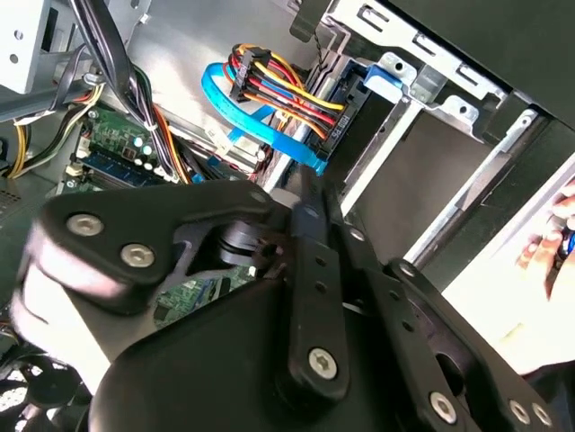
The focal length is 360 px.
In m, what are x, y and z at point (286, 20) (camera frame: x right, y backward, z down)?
(0.000, -0.285, -0.155)

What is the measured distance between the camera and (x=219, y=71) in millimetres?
183

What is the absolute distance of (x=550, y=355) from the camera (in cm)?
42.5

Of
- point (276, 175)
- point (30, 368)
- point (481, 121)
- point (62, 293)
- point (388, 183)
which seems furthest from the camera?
point (30, 368)

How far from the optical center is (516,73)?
13.7cm

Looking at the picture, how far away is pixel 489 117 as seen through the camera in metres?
0.151

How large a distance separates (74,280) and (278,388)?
44 mm

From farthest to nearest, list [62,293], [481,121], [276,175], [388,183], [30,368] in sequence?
[30,368]
[388,183]
[276,175]
[481,121]
[62,293]

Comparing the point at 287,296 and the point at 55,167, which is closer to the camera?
the point at 287,296

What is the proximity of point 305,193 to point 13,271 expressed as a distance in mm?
340

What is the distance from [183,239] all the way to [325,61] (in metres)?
0.173

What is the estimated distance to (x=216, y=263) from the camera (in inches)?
4.48

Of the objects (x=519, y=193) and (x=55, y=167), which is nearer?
(x=519, y=193)

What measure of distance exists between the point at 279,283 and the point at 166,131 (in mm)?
195

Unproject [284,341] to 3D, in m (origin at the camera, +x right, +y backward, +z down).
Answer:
(0.000, -0.071, 0.026)

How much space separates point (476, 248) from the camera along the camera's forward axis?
171 millimetres

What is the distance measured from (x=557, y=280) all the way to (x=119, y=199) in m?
0.393

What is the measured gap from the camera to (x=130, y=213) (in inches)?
3.19

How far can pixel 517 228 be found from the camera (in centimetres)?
36.6

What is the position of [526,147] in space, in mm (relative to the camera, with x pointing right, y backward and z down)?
(103, -151, -28)

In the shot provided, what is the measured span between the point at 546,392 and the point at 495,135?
555 mm

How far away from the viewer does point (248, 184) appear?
0.120 meters

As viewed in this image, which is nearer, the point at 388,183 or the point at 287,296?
the point at 287,296
